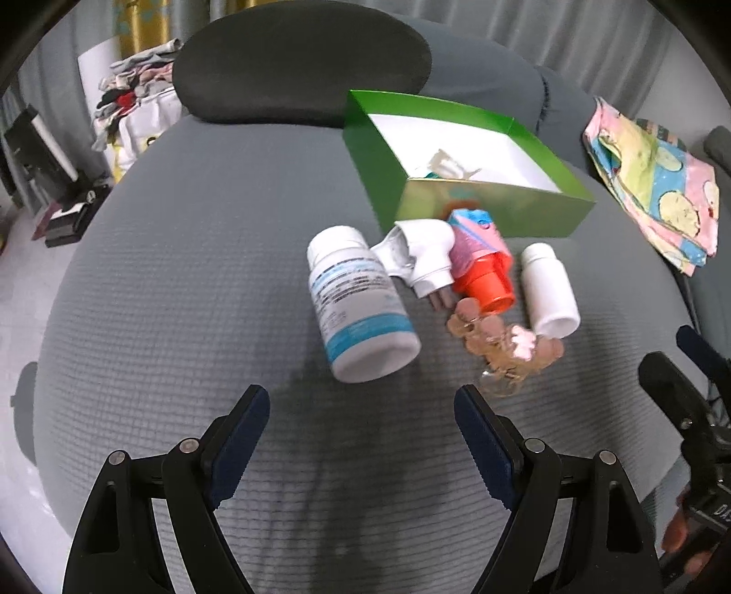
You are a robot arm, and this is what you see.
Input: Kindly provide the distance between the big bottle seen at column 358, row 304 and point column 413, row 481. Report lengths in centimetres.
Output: 11.3 cm
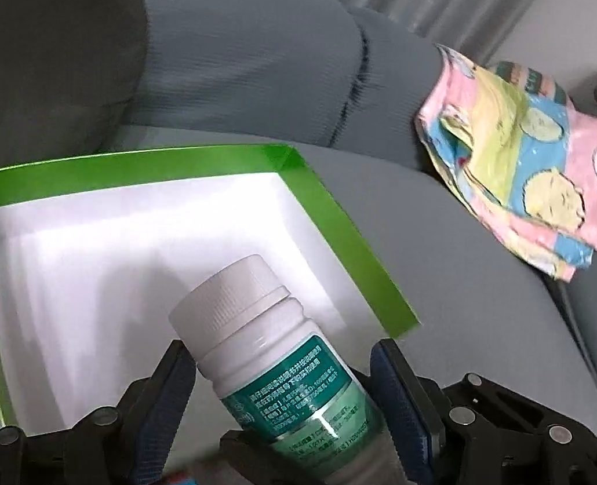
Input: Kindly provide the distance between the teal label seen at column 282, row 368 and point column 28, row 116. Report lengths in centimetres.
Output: 24.5 cm
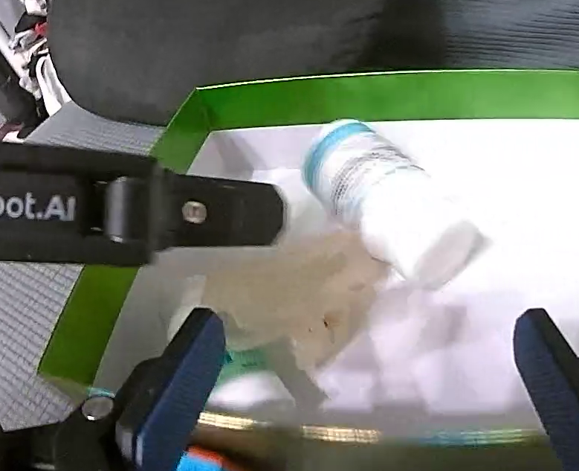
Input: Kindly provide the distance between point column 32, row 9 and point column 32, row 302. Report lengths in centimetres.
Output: 52.8 cm
